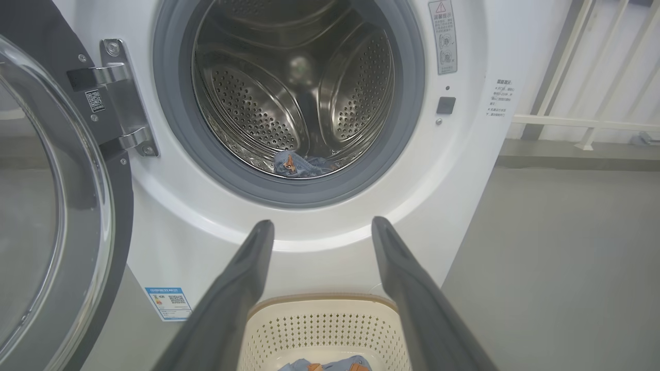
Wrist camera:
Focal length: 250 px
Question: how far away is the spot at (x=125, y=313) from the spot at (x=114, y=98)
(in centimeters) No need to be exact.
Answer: Approximately 49 cm

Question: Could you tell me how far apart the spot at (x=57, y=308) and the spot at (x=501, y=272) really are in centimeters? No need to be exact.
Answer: Approximately 80 cm

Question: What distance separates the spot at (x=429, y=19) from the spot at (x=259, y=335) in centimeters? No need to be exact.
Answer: Approximately 51 cm

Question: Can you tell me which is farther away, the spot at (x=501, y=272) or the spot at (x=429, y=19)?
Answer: The spot at (x=501, y=272)

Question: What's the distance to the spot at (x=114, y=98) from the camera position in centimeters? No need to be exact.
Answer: Approximately 26 cm

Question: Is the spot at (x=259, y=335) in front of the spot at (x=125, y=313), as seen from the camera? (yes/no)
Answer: Yes

